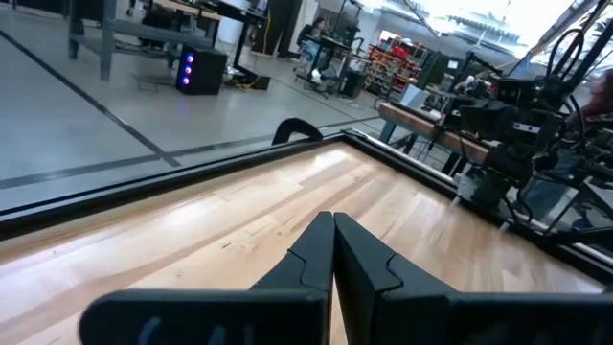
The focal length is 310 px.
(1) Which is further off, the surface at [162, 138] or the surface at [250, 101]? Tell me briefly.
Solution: Farther: the surface at [250, 101]
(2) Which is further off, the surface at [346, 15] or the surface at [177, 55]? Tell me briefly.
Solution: Farther: the surface at [346, 15]
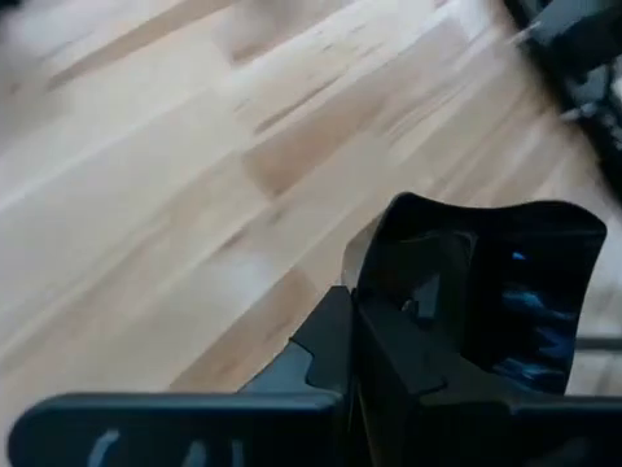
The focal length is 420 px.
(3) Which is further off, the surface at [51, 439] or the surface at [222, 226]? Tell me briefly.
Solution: Farther: the surface at [222, 226]
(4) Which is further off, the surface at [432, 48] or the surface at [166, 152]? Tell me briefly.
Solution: Farther: the surface at [432, 48]
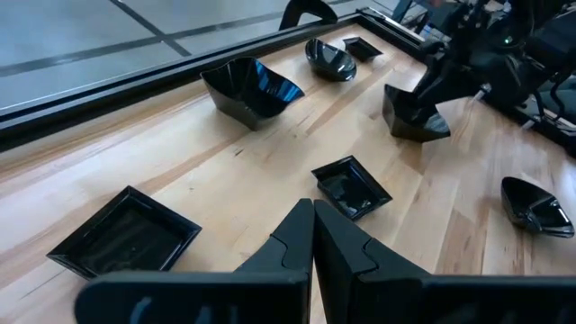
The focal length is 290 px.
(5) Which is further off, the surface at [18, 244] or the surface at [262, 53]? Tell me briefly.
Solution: Farther: the surface at [262, 53]
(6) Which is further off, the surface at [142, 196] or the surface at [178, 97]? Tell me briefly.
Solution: Farther: the surface at [178, 97]
